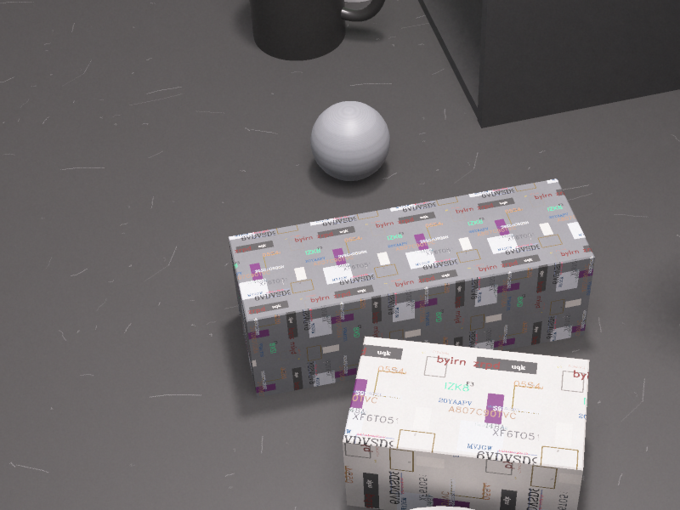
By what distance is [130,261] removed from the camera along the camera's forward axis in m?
0.906

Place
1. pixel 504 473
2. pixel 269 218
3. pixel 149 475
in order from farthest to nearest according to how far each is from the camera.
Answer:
1. pixel 269 218
2. pixel 149 475
3. pixel 504 473

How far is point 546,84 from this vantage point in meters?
0.972

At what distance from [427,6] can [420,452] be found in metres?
0.483

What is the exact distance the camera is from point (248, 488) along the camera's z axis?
0.773 meters

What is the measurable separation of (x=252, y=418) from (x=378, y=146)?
0.224 meters

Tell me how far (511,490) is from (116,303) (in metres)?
0.305

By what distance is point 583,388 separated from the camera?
2.408 ft

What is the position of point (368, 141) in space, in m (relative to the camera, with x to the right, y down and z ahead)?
(0.020, -0.079, 0.915)

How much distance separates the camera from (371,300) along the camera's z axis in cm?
77.6

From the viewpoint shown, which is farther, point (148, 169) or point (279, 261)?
point (148, 169)

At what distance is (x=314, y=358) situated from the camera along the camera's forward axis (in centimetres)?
80.3

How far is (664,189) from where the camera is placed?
93.3cm

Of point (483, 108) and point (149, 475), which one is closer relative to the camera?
point (149, 475)

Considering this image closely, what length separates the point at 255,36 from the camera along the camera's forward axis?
1.065 m

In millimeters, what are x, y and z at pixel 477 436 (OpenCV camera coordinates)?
(74, 98, 714)

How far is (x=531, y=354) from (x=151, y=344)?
0.826 feet
